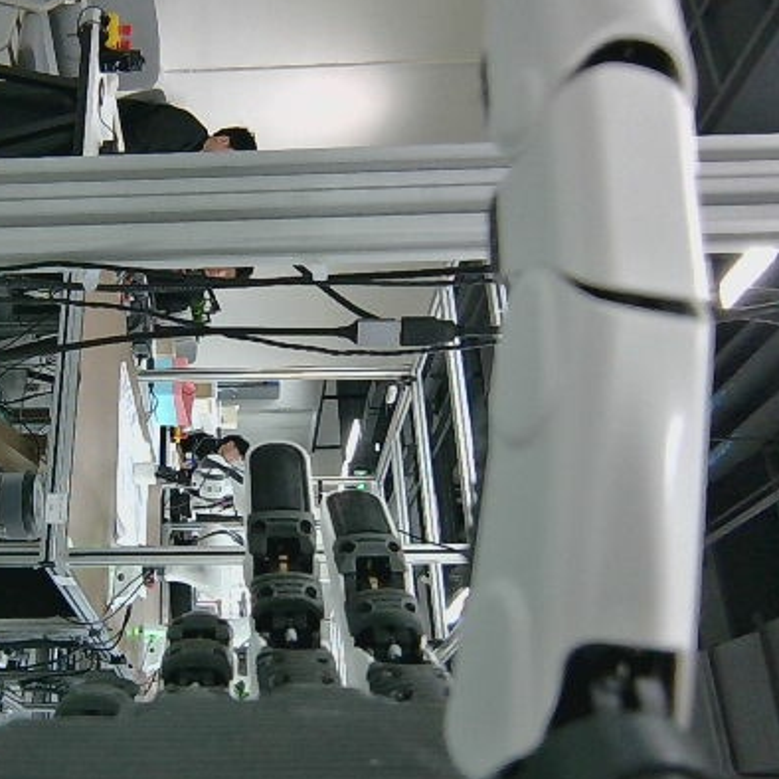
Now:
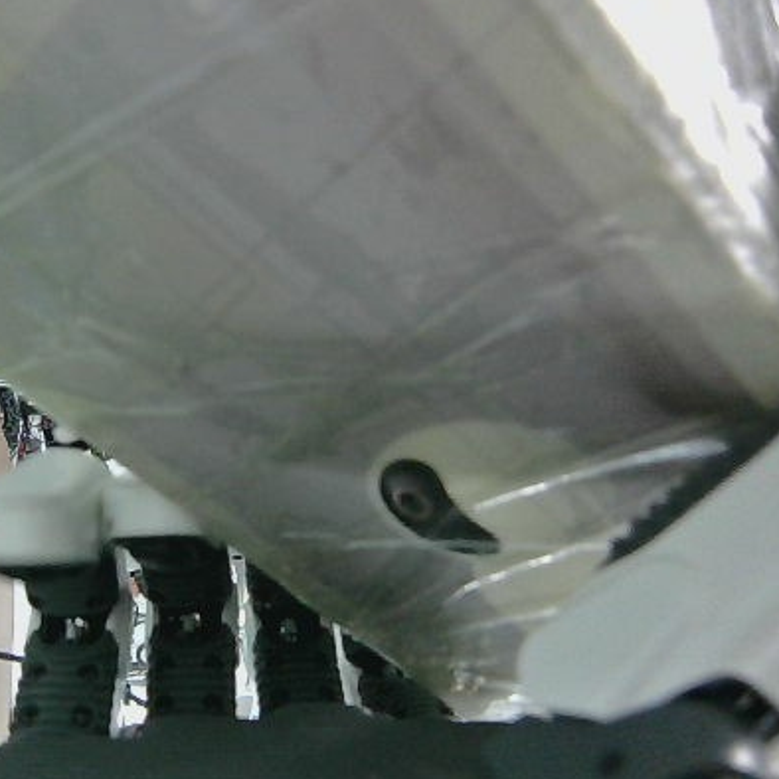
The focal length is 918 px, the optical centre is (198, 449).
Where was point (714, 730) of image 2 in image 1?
on the gripper
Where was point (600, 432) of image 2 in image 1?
out of view
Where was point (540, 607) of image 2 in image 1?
out of view
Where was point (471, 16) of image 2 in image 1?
out of view
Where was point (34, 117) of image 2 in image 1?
out of view
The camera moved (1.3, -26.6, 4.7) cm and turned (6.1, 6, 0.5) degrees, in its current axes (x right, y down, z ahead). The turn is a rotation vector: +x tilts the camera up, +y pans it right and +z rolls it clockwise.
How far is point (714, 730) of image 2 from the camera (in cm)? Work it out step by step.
In image 1: it moves with the camera, so can't triangulate
Estimated depth ≈ 8.6 cm
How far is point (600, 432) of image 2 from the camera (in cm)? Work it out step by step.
In image 1: out of view, so can't triangulate
Estimated depth ≈ 12.1 cm
